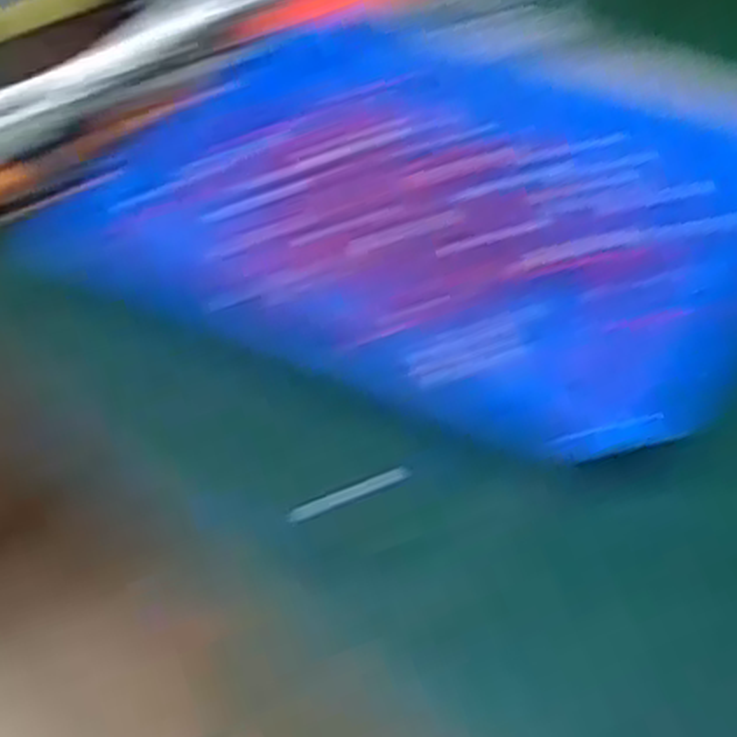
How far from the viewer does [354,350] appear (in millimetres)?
465

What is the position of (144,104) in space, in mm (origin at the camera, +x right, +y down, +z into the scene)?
(-136, -161, 619)

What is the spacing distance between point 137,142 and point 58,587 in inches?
28.26

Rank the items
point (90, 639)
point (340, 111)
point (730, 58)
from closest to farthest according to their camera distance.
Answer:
point (340, 111) < point (730, 58) < point (90, 639)

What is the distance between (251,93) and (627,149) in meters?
0.230

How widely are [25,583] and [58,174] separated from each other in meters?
0.704

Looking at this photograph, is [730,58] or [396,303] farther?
[730,58]

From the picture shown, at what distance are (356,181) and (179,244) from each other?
102 mm

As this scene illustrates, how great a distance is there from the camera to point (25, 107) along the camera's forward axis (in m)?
0.604

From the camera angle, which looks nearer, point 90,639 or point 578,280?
point 578,280

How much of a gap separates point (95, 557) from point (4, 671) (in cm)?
15.5

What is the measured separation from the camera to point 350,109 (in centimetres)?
59.0

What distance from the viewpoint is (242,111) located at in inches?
23.95

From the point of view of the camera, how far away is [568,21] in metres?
0.588

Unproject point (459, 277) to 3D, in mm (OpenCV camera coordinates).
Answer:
(44, -44, 481)

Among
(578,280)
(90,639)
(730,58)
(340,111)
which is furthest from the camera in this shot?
(90,639)

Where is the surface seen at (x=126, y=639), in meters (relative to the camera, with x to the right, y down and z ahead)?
(-0.280, 0.315, 1.167)

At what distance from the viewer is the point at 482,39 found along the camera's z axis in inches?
23.41

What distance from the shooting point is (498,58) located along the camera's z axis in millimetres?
580

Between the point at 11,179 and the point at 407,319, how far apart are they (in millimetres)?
254

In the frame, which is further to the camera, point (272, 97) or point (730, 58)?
point (730, 58)

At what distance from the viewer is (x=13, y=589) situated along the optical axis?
114.3cm

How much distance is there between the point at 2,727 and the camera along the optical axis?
1.096 metres
